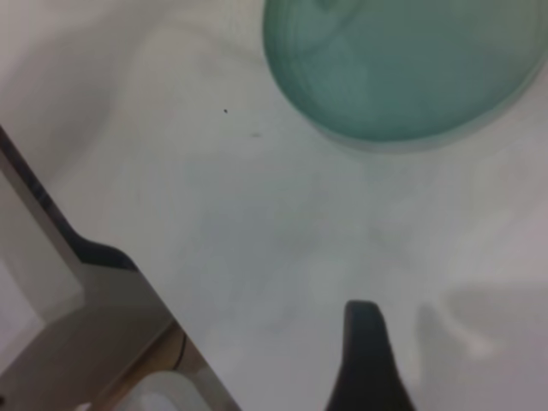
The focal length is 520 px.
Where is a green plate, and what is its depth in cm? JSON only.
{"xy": [402, 68], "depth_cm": 35.8}
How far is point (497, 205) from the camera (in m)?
0.324
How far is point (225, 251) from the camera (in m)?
0.380
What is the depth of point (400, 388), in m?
0.090
